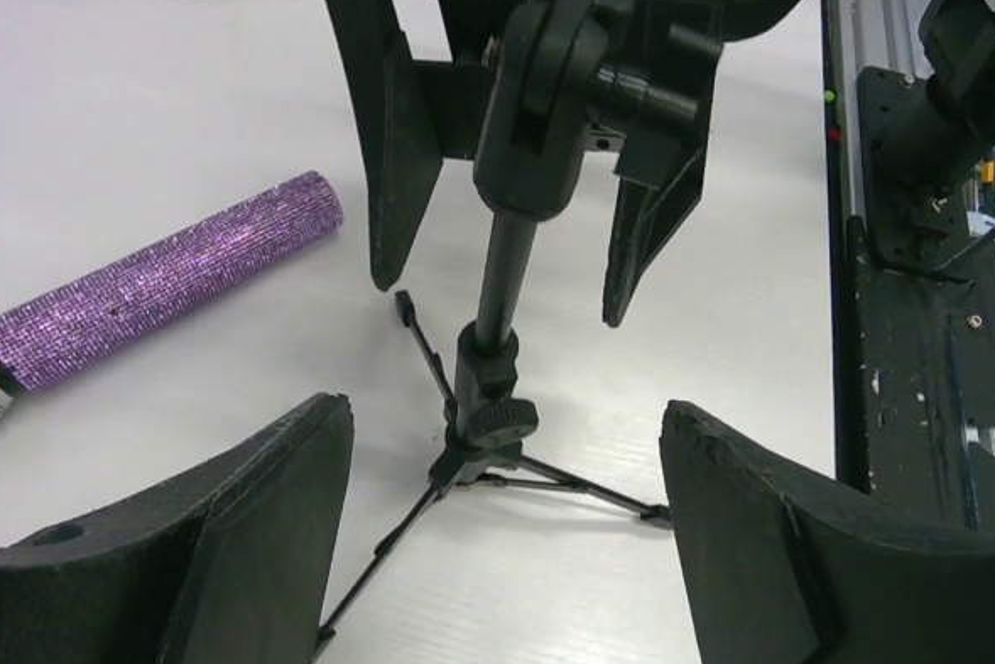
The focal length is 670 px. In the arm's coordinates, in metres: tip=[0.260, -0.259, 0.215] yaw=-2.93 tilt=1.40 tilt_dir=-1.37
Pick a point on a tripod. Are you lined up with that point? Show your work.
Tripod: pixel (490, 423)
Spot straight below the gripper: (475, 575)
Gap right in the picture ≈ 0.001 m
Gap up in the picture ≈ 0.038 m
Picture right, in the arm's axes = (cos(yaw), sin(yaw)) = (cos(-2.93), sin(-2.93)) = (-0.978, -0.210)
Picture up, in the arm's axes = (-sin(yaw), cos(yaw)) = (0.210, -0.978)
Move = gap right * picture right + gap up * picture up = 0.001 * (-0.978, -0.210) + 0.038 * (0.210, -0.978) = (0.007, -0.037) m
New position = tip + move = (0.260, -0.259) + (0.007, -0.037) = (0.267, -0.296) m
Distance to move = sqrt(0.007^2 + (-0.037)^2) = 0.038 m
Lined up (within 0.02 m)? 0.038 >= 0.02, so no
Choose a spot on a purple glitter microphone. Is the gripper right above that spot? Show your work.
Purple glitter microphone: pixel (36, 345)
Spot straight below the gripper: (475, 575)
Gap right in the picture ≈ -0.211 m
Gap up in the picture ≈ 0.092 m
Picture right, in the arm's axes = (cos(yaw), sin(yaw)) = (cos(-2.93), sin(-2.93)) = (-0.978, -0.210)
Picture up, in the arm's axes = (-sin(yaw), cos(yaw)) = (0.210, -0.978)
Move = gap right * picture right + gap up * picture up = -0.211 * (-0.978, -0.210) + 0.092 * (0.210, -0.978) = (0.226, -0.046) m
New position = tip + move = (0.260, -0.259) + (0.226, -0.046) = (0.486, -0.305) m
Distance to move = sqrt(0.226^2 + (-0.046)^2) = 0.231 m
Lined up (within 0.02 m)? 0.231 >= 0.02, so no
